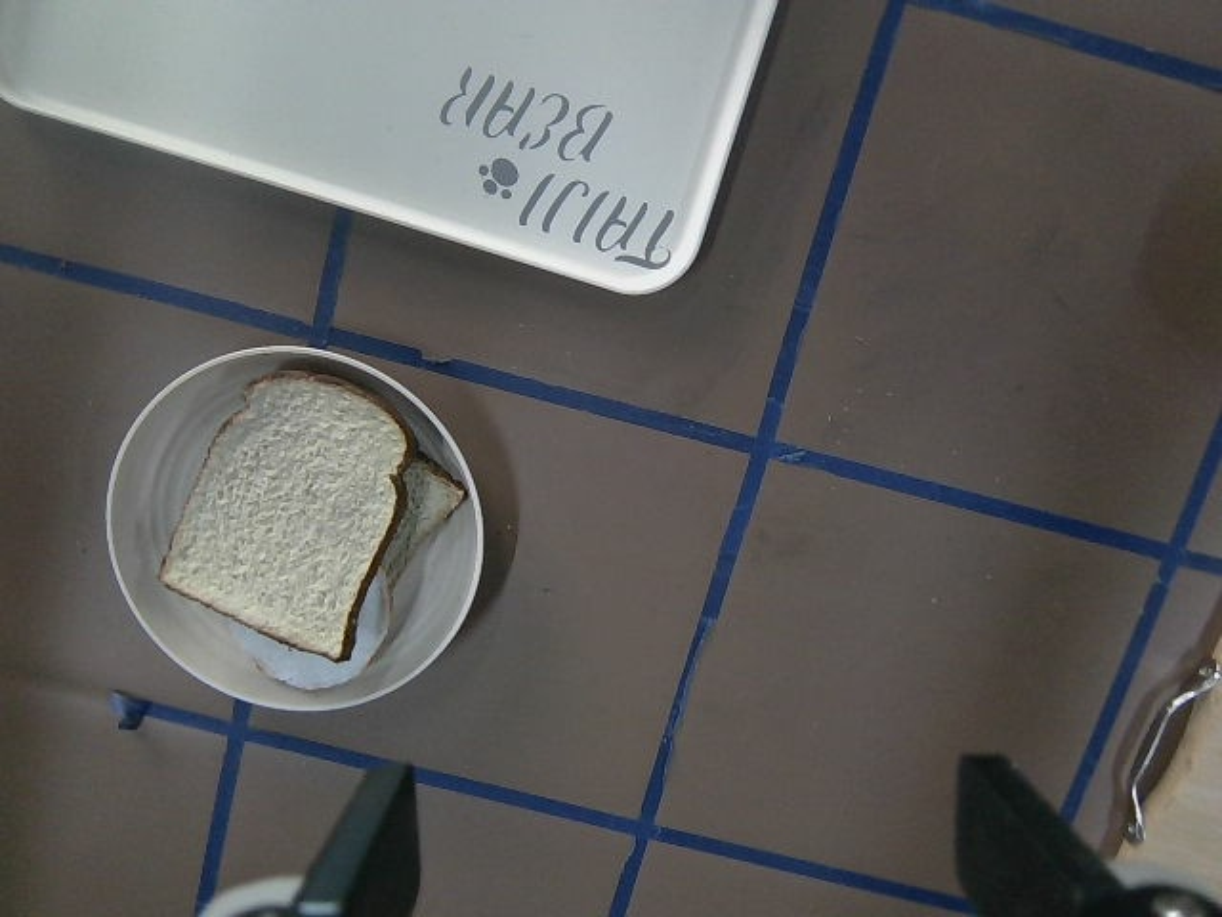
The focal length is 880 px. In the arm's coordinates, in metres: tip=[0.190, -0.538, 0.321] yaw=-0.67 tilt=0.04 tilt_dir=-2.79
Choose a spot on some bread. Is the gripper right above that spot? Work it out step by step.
Bread: pixel (294, 507)
Spot straight below the gripper: (651, 488)
Gap right in the image ≈ -0.185 m
Gap up in the image ≈ -0.001 m
Image right, in the arm's axes = (cos(yaw), sin(yaw)) = (cos(-0.67), sin(-0.67)) = (0.784, -0.621)
Image up, in the arm's axes = (-sin(yaw), cos(yaw)) = (0.621, 0.784)
Move = gap right × image right + gap up × image up = -0.185 × (0.784, -0.621) + (-0.001) × (0.621, 0.784) = (-0.146, 0.114) m
Target = tip + move = (0.190, -0.538) + (-0.146, 0.114) = (0.044, -0.424) m
Length of the move = √((-0.146)² + 0.114²) = 0.185 m
Lined up (within 0.02 m)? 0.185 ≥ 0.02, so no
